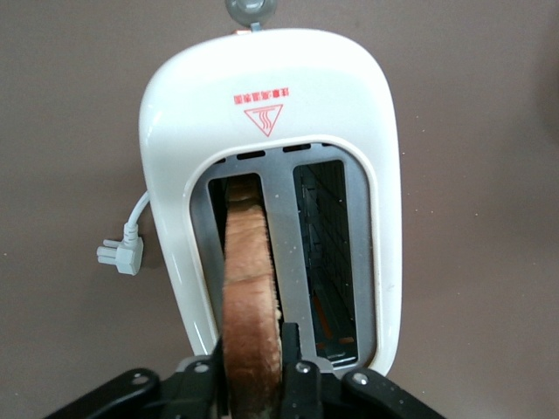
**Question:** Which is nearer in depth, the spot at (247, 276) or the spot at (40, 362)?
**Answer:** The spot at (247, 276)

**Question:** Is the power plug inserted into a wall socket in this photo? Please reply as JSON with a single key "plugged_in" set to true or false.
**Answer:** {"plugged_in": false}

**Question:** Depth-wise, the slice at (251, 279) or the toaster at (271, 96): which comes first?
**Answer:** The slice

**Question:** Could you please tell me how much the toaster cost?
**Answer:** Sorry, the photo can't show that.

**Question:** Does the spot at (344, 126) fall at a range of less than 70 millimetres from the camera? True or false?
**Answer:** False

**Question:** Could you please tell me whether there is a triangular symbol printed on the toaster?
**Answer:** Yes, there is.

